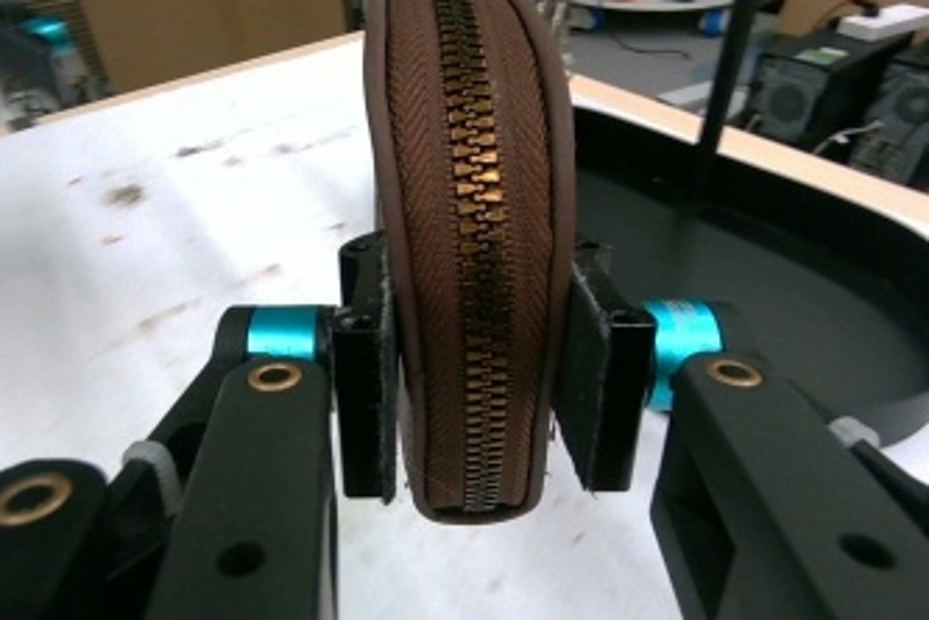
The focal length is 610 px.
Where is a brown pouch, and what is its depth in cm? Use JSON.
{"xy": [464, 74], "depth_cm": 8.2}
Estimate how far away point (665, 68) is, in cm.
242.5
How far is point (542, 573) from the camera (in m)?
0.192
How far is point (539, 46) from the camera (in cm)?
8.5
